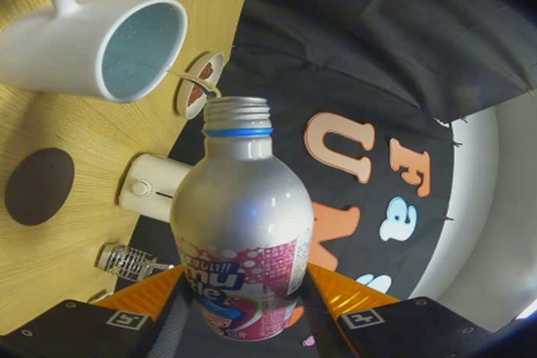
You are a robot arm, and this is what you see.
(1) For the bottle at 241,216, is its width over 1.2 in?
Solution: Yes
(2) Guess how far the bottle at 241,216 is from the lens. I need it in inches. Just the number.
Solution: 3.6
